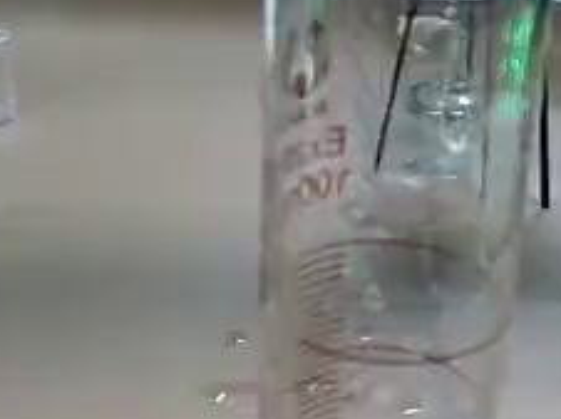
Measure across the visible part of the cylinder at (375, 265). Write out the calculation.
Actual size ≈ 2.8 cm
Edge pixels: (264, 263), (514, 269)
Size in pixels = √((514 - 264)² + (269 - 263)²) = 250 px
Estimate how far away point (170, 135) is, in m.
0.663
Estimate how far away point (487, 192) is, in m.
0.103
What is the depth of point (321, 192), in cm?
10.1
